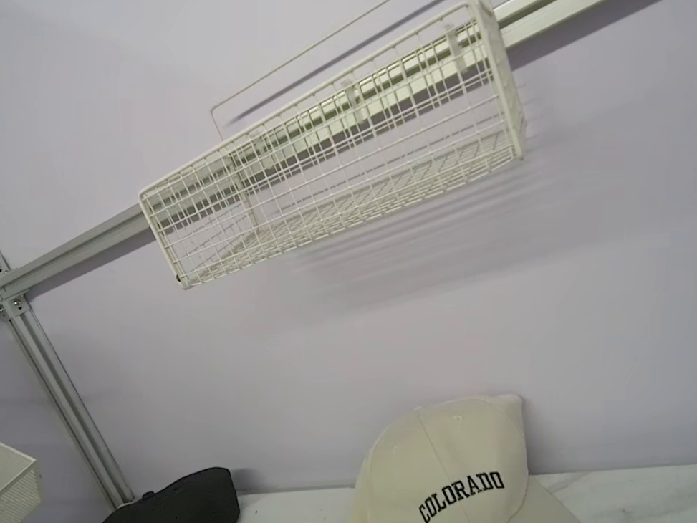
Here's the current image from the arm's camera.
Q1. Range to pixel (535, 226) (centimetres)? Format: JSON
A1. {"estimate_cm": 46.4}

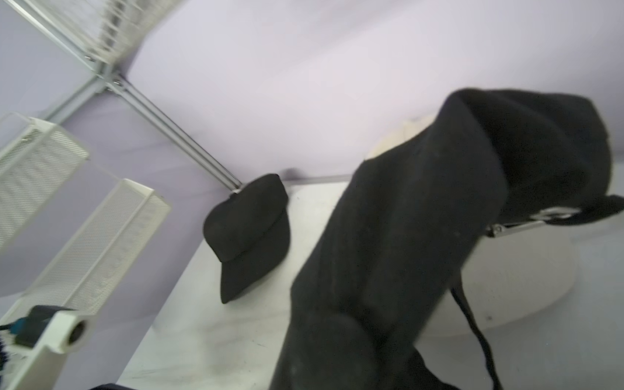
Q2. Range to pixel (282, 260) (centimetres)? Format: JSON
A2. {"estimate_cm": 42.7}

